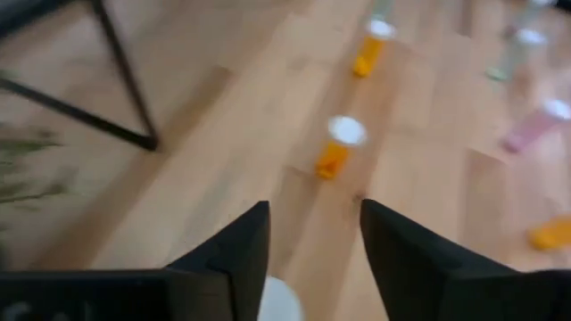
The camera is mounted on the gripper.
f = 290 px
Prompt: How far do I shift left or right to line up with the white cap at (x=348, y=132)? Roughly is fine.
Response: Close to 4 cm right.

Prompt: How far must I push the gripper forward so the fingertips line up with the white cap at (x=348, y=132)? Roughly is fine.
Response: It's 12 cm.

